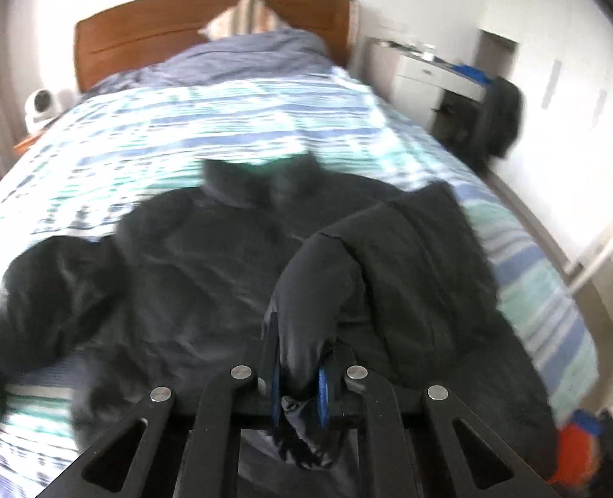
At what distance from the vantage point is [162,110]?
70.5cm

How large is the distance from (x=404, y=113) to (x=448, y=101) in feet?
1.433

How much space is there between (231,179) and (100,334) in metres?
0.299

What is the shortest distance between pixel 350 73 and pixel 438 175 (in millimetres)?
1597

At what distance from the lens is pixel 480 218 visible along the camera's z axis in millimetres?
474

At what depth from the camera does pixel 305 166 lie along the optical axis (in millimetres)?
448

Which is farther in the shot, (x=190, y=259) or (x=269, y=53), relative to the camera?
(x=269, y=53)

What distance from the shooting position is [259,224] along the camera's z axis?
0.363 m

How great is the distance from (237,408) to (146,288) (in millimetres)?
242

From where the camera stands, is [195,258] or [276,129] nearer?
[195,258]

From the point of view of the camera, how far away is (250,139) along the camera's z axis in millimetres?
590

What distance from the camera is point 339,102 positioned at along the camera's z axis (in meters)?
0.863

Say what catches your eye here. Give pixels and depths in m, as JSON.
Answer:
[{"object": "striped bed", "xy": [162, 130], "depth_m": 0.596}, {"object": "large black quilted jacket", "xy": [196, 262], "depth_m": 0.294}]

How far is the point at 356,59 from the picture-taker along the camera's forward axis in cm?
156.5

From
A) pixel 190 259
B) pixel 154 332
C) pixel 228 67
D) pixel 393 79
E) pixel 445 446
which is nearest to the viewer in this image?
pixel 445 446

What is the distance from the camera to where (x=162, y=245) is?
0.301 metres

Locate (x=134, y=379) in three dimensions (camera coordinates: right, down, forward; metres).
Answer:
(-0.157, 0.120, 0.181)

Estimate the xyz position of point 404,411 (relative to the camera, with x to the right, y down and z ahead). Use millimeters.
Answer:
(29, 47, 62)
